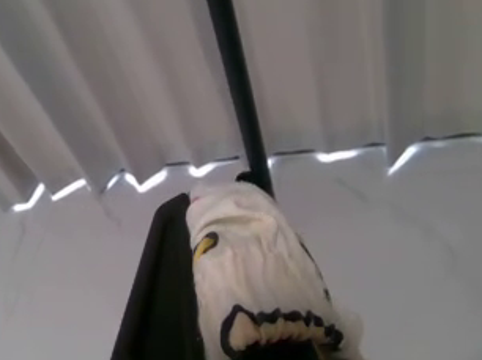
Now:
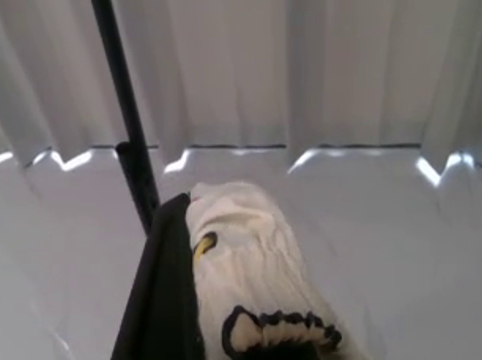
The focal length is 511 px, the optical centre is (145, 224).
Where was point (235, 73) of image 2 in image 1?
[321, 71]
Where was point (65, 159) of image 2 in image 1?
[140, 180]
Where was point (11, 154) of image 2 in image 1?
[84, 181]
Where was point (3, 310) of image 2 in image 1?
[94, 346]
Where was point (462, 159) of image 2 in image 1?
out of view
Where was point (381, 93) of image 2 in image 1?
out of view
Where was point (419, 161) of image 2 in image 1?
out of view
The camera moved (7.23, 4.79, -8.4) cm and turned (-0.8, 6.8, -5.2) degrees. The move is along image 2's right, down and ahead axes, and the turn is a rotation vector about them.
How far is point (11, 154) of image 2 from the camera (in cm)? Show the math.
Match in image 1: (84, 181)
Lens distortion: small
Without the rotation = (84, 181) rotated by (0.8, -6.8, 5.2) degrees = (26, 165)
Parallax in x = 26 − 11 = 15 px
Pixels from centre = 26 − 145 = -119 px
Depth = (focal length × move right − pixels from centre × move ahead) / parallax = (511 × 7.23 − (-119) × (-8.4)) / 15 = (3694.53 − 999.6) / 15 = 2694.93 / 15 = 179.7 cm
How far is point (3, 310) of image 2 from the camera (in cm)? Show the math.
Match in image 1: (94, 346)
Lens distortion: small
Without the rotation = (94, 346) rotated by (0.8, -6.8, 5.2) degrees = (21, 333)
Parallax in y = 333 − 310 = 23 px
Pixels from centre = 333 − 224 = 109 px
Depth = (focal length × move down − pixels from centre × move ahead) / parallax = (511 × 4.79 − 109 × (-8.4)) / 23 = (2447.69 − (-915.6)) / 23 = 3363.29 / 23 = 146.2 cm
